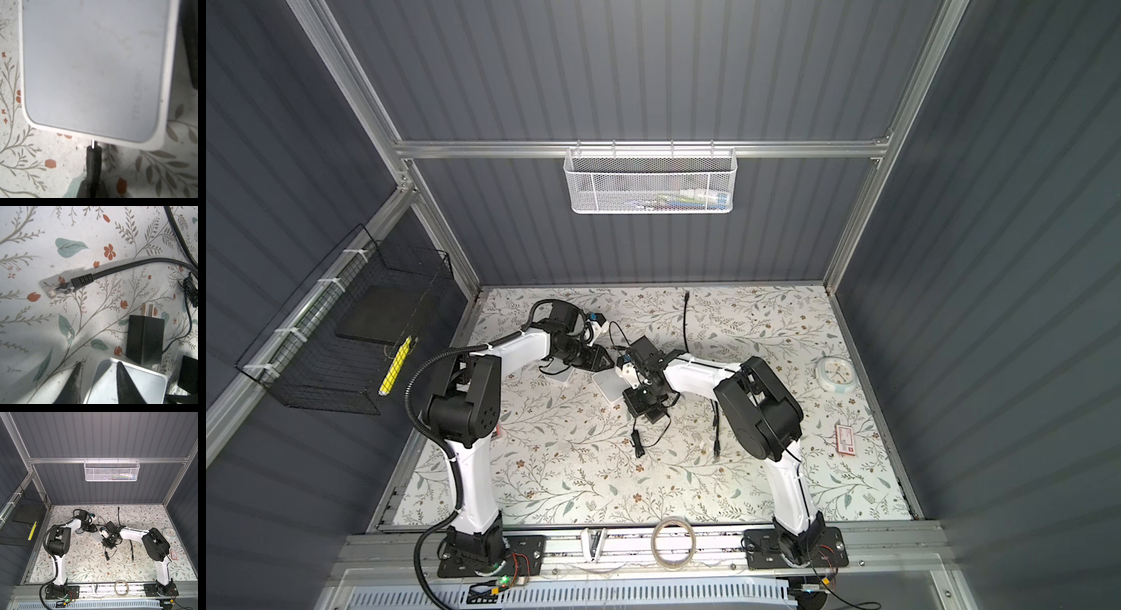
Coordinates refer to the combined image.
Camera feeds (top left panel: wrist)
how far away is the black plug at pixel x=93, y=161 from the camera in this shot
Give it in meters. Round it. Around 0.08 meters.
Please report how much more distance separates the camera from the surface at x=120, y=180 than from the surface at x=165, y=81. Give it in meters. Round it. Around 0.03 meters.
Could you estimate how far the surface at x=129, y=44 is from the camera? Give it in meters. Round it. Around 0.06 meters.
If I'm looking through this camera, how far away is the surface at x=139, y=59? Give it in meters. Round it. Around 0.06 meters.
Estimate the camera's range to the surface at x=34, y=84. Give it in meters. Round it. Around 0.08 meters.
